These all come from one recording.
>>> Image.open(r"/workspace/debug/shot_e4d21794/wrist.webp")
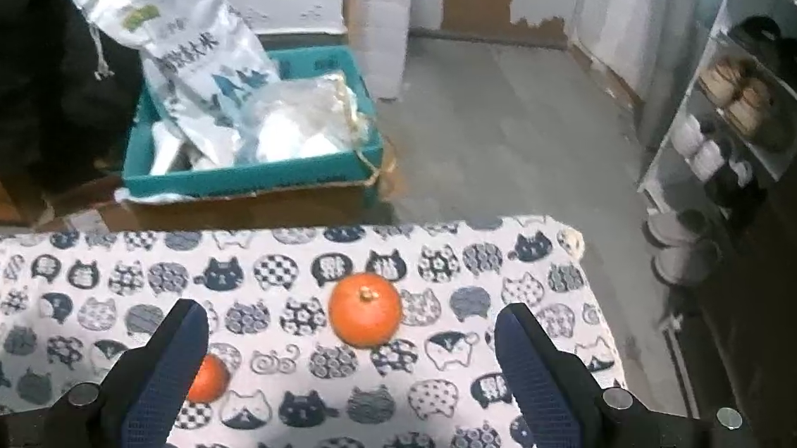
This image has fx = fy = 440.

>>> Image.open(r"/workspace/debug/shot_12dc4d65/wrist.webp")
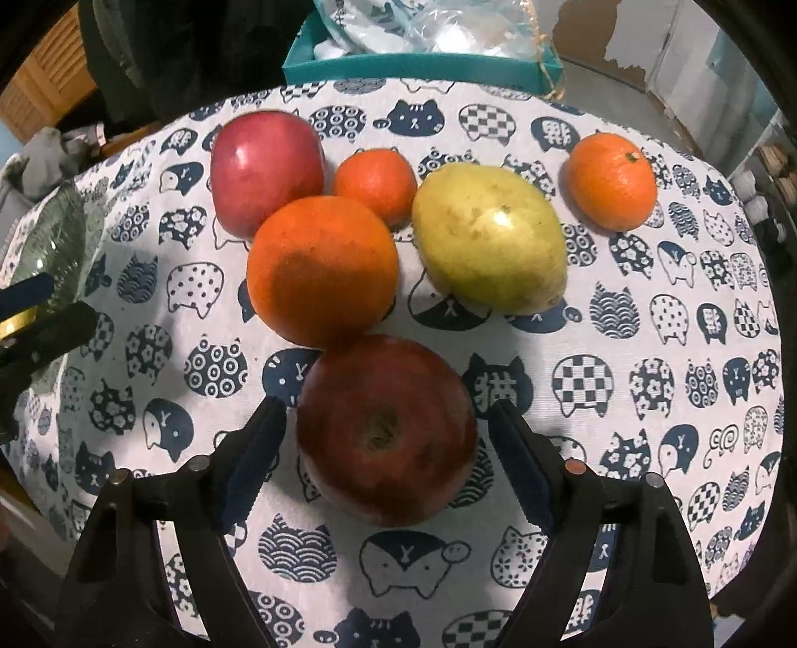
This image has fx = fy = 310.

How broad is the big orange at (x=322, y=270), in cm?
6.2 centimetres wide.

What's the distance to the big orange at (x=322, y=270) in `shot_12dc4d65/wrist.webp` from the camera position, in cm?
I'd say 10.7 centimetres.

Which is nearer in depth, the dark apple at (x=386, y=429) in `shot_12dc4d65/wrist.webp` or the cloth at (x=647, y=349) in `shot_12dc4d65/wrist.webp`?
The dark apple is the nearer one.

